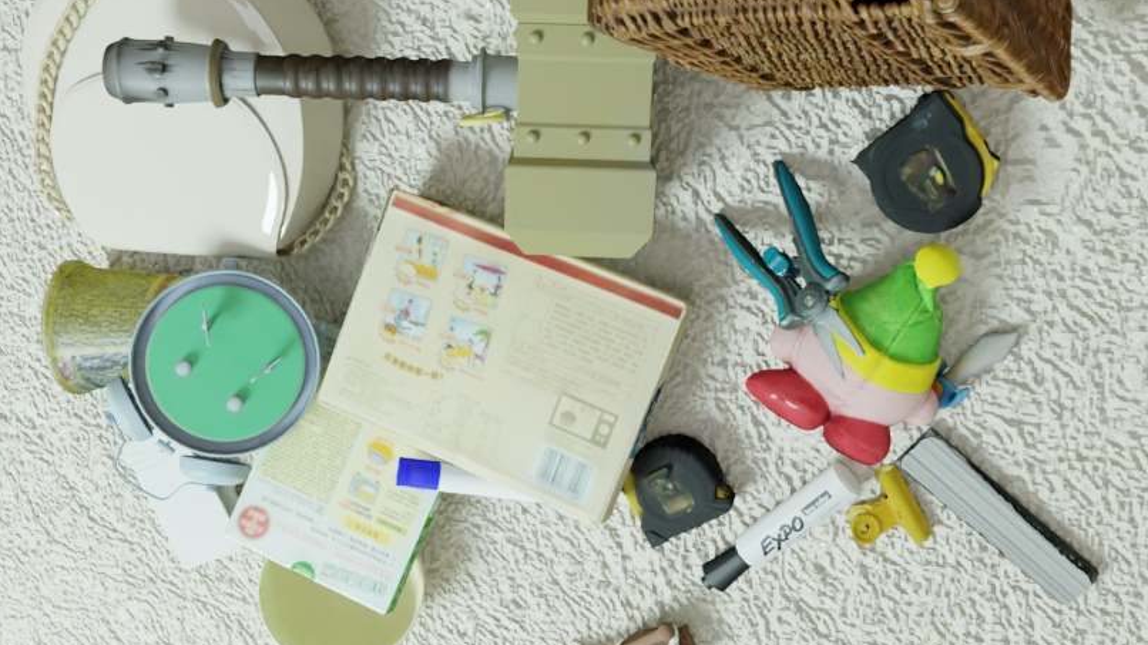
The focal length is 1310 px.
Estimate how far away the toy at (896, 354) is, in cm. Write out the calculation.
Endpoints: (764, 406), (961, 259)
Physical size ≈ 14.5 cm
Size in pixels = √((961 − 764)² + (406 − 259)²) = 246 px
Distance = focal length × physical size / size in pixels = 1310 × 14.5 / 246 = 77.2 cm
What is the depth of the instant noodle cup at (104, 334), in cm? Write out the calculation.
Endpoints: (49, 280), (179, 280)
Physical size ≈ 9.4 cm
Size in pixels = 179 − 49 = 130 px
Distance = focal length × physical size / size in pixels = 1310 × 9.4 / 130 = 94.7 cm
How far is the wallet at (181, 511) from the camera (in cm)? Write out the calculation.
Endpoints: (181, 454), (181, 566)
Physical size ≈ 8.7 cm
Size in pixels = 566 − 454 = 112 px
Distance = focal length × physical size / size in pixels = 1310 × 8.7 / 112 = 101.8 cm
